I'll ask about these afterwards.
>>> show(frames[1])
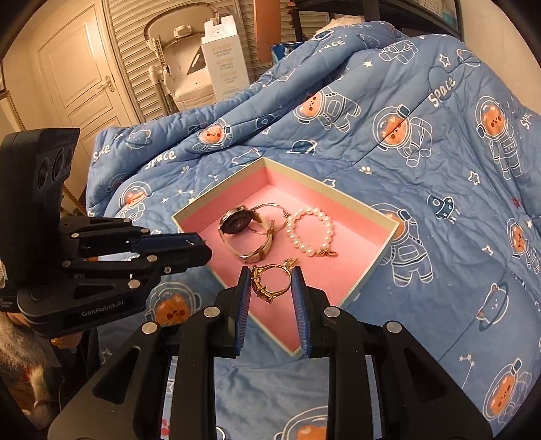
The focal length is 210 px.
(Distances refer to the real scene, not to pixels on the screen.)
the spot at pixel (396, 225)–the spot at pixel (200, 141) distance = 35.9 centimeters
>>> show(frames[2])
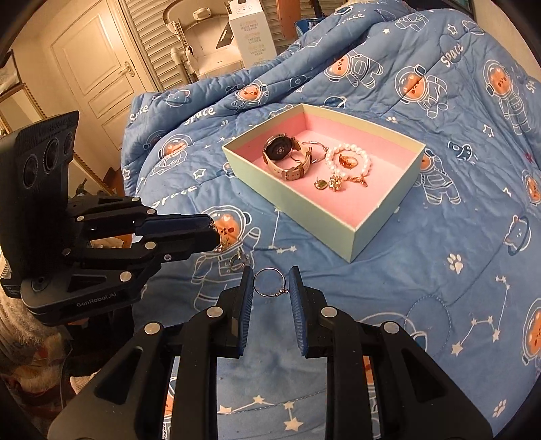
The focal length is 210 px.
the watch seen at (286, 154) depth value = 27.9 centimeters
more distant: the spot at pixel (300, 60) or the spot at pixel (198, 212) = The spot at pixel (300, 60)
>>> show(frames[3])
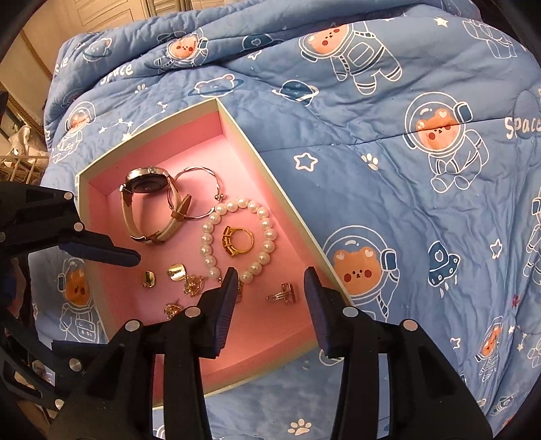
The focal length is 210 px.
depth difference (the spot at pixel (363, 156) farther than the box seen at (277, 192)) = 6.1 centimeters
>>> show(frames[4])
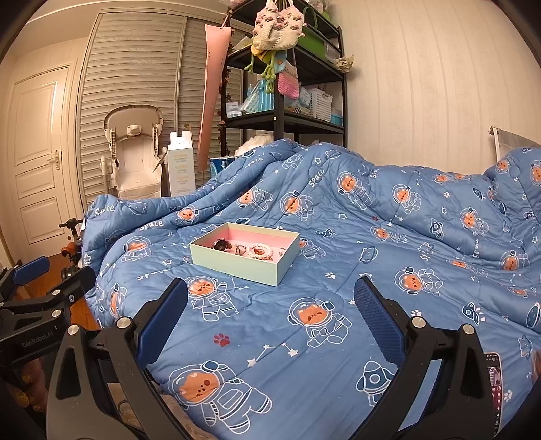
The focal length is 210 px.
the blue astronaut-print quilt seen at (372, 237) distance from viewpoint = 53.7 centimeters
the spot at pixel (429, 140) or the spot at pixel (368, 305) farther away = The spot at pixel (429, 140)
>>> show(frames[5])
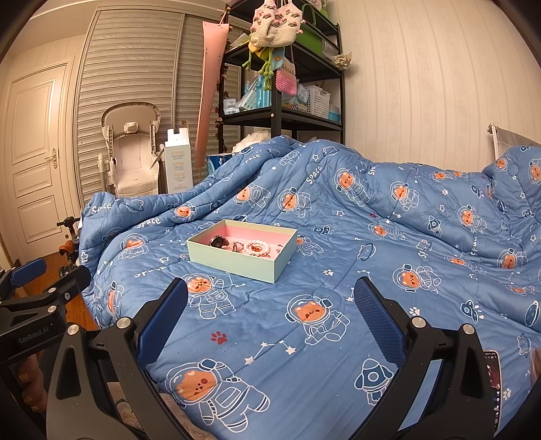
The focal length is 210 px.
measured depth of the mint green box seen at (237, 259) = 36.8 centimeters
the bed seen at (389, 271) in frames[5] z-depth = 37.0 centimeters
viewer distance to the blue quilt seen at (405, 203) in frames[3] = 17.7 centimeters
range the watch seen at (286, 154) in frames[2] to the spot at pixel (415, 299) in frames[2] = 23.6 centimeters
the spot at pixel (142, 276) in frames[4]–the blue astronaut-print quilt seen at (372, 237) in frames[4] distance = 57.5 centimeters
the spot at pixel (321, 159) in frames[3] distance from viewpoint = 18.7 centimeters
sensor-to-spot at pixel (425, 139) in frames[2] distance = 24.1 centimeters
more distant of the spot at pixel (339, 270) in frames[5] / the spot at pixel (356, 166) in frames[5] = The spot at pixel (356, 166) in frames[5]
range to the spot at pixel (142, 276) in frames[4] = 34.2 centimeters
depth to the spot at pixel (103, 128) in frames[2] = 156.8 centimeters
